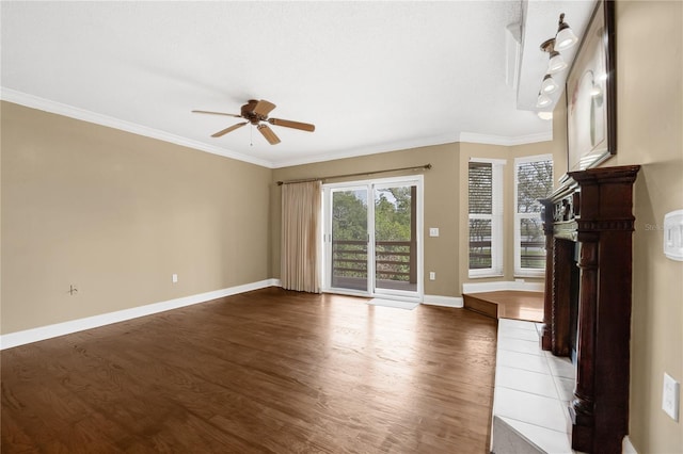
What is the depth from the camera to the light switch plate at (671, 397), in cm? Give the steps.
Opposite edges: (665, 372), (677, 421)
Actual span across the view ≈ 16.7 cm
Span in the image = √((677 − 665)² + (421 − 372)²) = 50 px
Focal length ≈ 290 px
Depth = focal length × actual span / span in the image = 290 × 16.7 / 50 = 96.9 cm
